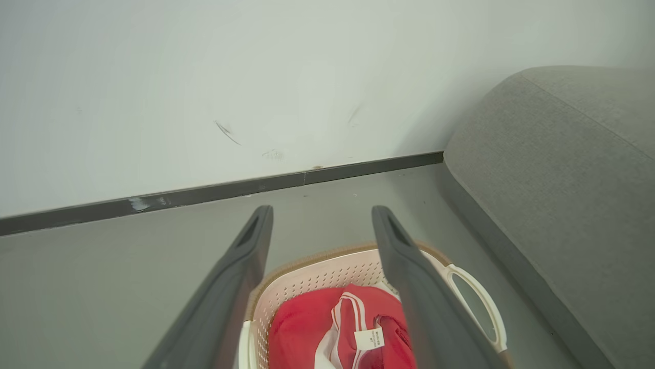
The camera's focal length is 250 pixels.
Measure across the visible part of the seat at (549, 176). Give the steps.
Physical size ~ 44.3 cm
Opposite edges: (549, 66), (549, 325)
Apparent size = 325 - 66 = 259 px
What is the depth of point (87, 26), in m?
0.282
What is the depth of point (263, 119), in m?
0.460
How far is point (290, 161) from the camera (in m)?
0.567
